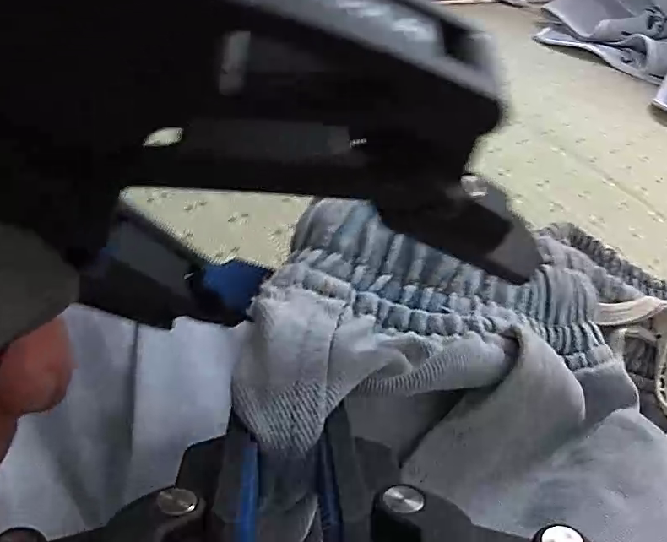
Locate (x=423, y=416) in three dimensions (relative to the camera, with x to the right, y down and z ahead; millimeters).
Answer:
(26, 42, 144)

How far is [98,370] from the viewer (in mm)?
225

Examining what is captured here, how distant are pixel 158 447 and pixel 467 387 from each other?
0.425 ft

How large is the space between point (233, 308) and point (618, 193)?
0.450 metres

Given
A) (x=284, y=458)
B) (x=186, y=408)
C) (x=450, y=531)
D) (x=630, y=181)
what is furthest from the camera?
(x=630, y=181)

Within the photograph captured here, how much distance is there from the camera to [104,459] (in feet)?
0.648

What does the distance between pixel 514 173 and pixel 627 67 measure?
1.743 feet

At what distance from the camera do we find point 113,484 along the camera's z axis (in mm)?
190

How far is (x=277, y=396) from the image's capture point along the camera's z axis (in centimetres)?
11.2

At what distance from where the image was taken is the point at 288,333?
0.389 feet

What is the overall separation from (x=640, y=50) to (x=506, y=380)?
36.20 inches

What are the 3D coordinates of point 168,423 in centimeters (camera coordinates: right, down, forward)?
(-6.9, 6.5, 20.6)

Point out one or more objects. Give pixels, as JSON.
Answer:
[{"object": "elastic waistband", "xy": [569, 305]}]

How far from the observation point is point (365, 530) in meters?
0.081

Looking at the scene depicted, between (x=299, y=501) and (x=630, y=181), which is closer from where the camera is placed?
(x=299, y=501)

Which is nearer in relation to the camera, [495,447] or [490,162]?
[495,447]

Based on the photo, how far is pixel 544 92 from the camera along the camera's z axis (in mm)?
642

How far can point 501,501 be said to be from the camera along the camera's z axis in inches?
6.08
